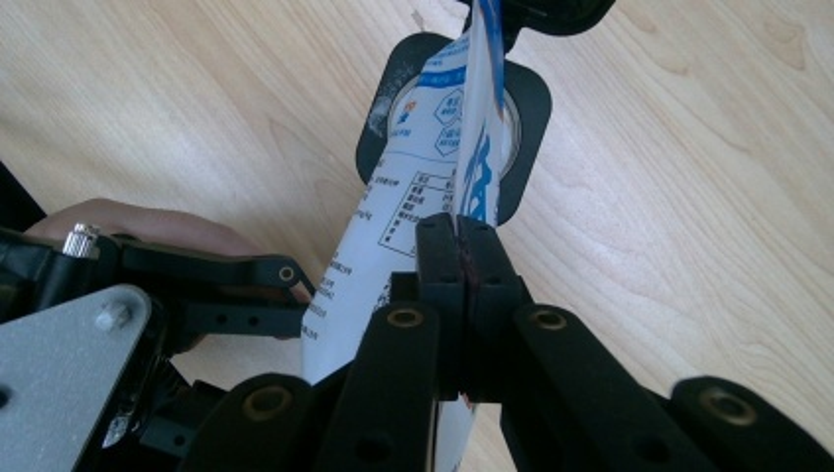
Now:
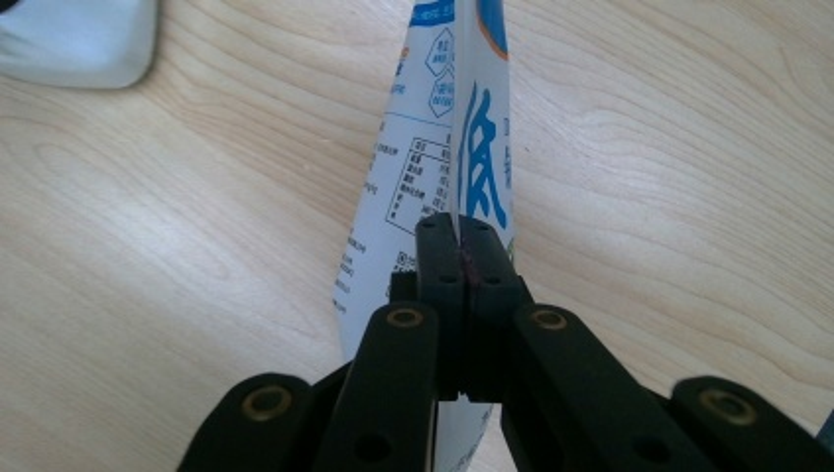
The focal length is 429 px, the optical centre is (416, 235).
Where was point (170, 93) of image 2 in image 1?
hidden
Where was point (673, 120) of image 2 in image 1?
[807, 369]
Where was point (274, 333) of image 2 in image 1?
[488, 428]
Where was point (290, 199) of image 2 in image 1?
hidden
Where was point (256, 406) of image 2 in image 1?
on the gripper
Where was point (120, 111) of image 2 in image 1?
hidden
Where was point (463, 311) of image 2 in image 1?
on the gripper
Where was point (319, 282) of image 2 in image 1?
hidden
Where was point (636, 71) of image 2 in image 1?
[792, 327]
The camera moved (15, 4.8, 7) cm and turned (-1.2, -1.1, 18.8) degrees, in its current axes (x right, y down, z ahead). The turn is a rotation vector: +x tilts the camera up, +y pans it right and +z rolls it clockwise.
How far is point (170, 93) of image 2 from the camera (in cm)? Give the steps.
In image 1: hidden, so can't triangulate
Depth by eye ≈ 19.3 cm
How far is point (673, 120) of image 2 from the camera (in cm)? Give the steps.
In image 1: (807, 369)
Lens distortion: small
Corrected for the turn = (807, 369) rotated by (1.2, 1.1, -18.8) degrees = (842, 226)
Shift in x = 842 - 673 = 169 px
Pixels from centre = 842 - 416 = 426 px
Depth = (focal length · move right - pixels from centre · move ahead) / shift = (429 · 15 - 426 · 7) / 169 = (6435 - 2982) / 169 = 3453 / 169 = 20.4 cm
